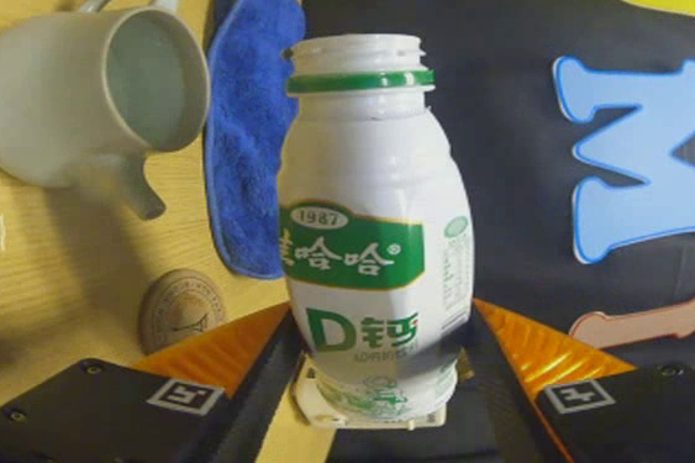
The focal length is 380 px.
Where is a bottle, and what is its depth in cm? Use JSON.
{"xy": [375, 216], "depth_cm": 9.3}
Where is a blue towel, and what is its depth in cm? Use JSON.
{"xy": [238, 152], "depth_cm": 29.2}
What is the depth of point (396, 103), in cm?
9.5
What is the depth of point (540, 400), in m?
0.067
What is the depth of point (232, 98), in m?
0.291
